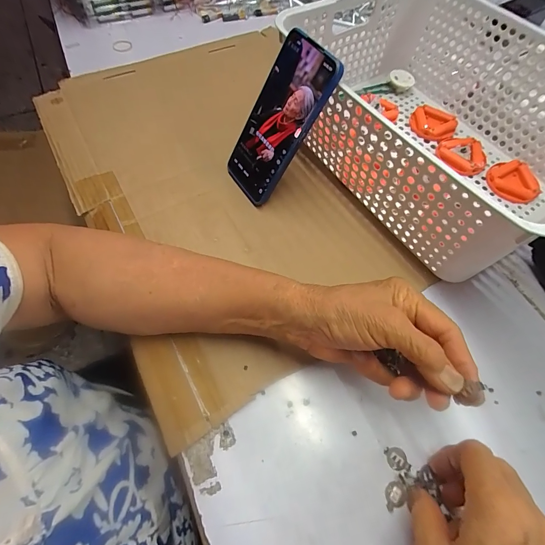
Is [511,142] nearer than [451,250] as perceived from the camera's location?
No

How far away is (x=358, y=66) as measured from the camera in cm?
45.4

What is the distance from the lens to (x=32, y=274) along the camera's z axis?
0.853 ft

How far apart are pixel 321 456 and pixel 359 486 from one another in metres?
0.035

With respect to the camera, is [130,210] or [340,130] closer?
[340,130]

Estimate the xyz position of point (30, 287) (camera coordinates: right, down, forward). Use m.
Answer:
(-0.195, 0.012, 0.261)

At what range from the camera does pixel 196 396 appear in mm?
277

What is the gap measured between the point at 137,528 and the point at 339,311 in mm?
225

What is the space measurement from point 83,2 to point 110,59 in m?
0.089

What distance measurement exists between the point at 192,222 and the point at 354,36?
33.1 centimetres

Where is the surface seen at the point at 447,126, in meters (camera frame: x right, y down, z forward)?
(0.248, -0.206, 0.427)

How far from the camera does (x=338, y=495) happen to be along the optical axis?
0.825 ft

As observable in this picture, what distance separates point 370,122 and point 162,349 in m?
0.279

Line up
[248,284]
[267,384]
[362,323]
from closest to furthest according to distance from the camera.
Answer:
1. [362,323]
2. [248,284]
3. [267,384]

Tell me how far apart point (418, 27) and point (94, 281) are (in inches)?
21.10

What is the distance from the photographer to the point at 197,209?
1.216 ft

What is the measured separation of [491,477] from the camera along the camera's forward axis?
19.1 cm

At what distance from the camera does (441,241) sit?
29.4 cm

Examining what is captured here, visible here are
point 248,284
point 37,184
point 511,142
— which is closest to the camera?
point 248,284

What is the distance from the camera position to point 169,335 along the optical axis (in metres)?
0.291

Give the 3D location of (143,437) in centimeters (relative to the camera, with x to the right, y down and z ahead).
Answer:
(-12.4, 16.0, 31.7)

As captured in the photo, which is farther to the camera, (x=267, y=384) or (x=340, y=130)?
(x=340, y=130)

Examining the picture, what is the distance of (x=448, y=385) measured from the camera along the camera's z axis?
207 millimetres
